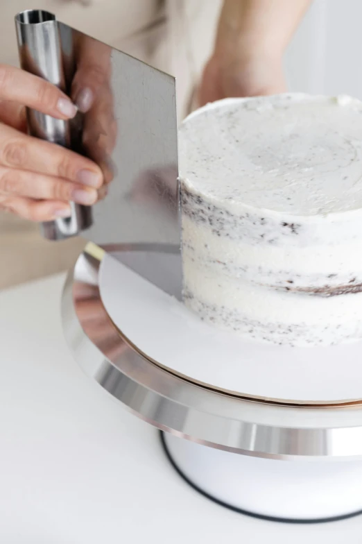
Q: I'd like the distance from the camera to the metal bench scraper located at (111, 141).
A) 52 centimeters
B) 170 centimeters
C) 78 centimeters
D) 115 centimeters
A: A) 52 centimeters
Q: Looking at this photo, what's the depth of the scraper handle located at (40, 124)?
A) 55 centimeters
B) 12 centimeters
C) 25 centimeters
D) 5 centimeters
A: A) 55 centimeters
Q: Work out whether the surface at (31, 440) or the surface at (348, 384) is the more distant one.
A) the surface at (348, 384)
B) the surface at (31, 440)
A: B) the surface at (31, 440)
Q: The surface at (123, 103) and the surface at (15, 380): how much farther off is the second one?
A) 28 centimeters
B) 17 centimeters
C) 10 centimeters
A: C) 10 centimeters
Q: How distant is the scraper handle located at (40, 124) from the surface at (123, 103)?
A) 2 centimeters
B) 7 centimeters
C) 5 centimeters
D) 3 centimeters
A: B) 7 centimeters
